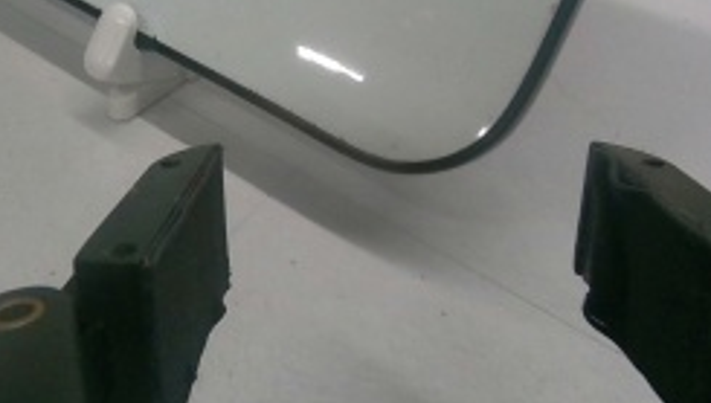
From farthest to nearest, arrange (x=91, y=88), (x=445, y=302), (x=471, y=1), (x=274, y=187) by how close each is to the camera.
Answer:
(x=91, y=88) > (x=274, y=187) > (x=445, y=302) > (x=471, y=1)

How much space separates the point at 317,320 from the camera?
0.523 feet

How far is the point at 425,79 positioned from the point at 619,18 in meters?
0.137

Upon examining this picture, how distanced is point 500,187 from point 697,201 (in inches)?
4.30

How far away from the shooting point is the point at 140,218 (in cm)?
7.7

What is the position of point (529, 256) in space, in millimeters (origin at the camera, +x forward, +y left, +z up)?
(173, -47, -15)

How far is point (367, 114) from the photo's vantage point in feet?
0.507

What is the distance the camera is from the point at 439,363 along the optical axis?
0.154m

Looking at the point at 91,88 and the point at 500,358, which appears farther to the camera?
the point at 91,88

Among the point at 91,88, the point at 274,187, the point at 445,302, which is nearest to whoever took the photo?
the point at 445,302

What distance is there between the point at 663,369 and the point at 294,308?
97mm

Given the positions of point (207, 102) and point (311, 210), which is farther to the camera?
point (207, 102)

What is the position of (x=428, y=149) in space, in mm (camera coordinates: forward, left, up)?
(150, -17, 13)

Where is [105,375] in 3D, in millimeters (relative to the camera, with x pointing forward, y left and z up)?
(71, 28, -19)

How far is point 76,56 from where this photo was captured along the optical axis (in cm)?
21.5

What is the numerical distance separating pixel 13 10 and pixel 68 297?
0.205 meters

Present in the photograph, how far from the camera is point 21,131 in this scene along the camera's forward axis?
19.2 cm

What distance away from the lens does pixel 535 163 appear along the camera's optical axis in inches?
7.68

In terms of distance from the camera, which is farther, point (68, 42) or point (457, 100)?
point (68, 42)

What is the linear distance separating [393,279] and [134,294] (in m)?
0.105

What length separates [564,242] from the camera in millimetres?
177

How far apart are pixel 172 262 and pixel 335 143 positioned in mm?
89

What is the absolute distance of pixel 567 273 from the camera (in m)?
0.171
